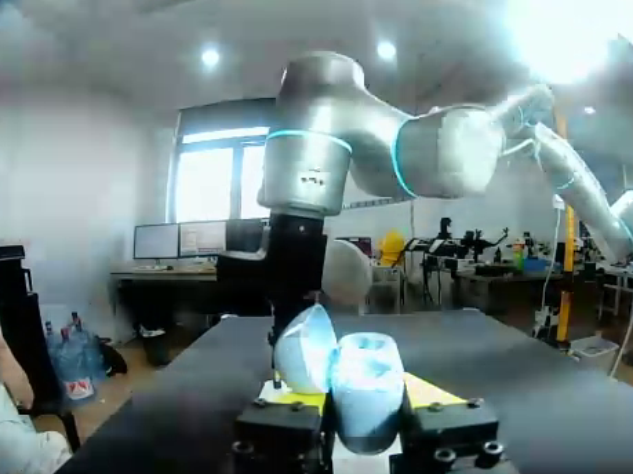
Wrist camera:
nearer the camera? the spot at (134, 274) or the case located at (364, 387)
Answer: The case located at (364, 387)
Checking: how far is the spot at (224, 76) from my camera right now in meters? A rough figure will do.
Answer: ~2.5 meters
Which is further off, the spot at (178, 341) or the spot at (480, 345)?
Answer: The spot at (178, 341)
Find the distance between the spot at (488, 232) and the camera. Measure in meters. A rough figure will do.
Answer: ~2.6 meters
